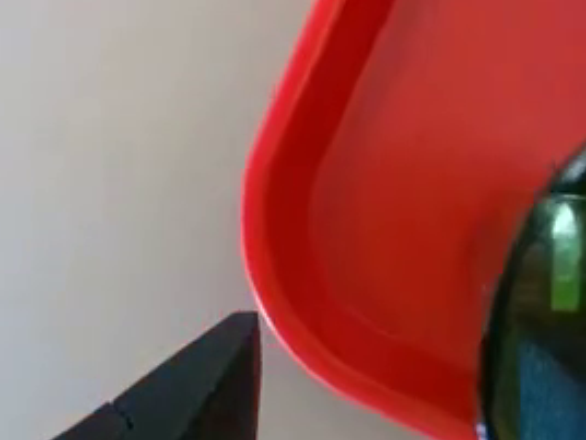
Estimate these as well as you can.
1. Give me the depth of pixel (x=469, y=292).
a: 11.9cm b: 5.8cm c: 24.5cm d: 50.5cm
c
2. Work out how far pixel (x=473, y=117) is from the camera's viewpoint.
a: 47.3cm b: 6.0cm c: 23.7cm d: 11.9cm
c
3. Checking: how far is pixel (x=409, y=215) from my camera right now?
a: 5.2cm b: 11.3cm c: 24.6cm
c
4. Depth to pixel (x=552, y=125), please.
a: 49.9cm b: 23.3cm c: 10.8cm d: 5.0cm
b
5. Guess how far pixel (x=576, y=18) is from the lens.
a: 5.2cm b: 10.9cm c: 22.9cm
c
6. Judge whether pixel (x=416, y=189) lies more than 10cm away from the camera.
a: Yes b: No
a
